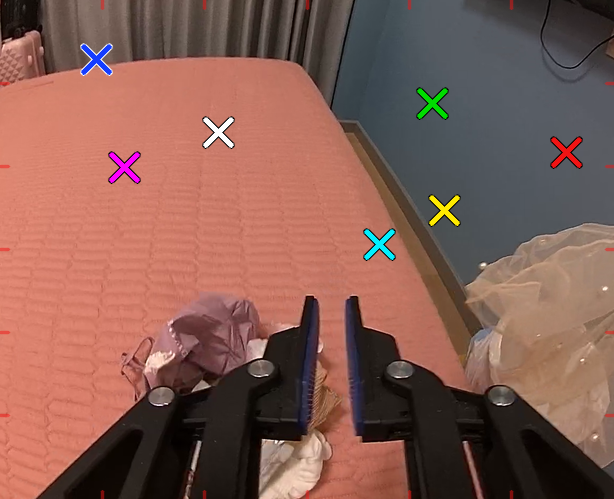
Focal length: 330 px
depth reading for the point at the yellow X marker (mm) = 1068
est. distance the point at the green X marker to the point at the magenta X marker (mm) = 1030
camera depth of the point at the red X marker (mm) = 560
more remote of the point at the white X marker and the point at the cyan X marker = point at the white X marker
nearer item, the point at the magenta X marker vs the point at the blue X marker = point at the magenta X marker
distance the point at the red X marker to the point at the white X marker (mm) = 781
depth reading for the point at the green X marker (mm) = 1047
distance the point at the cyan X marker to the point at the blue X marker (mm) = 1546
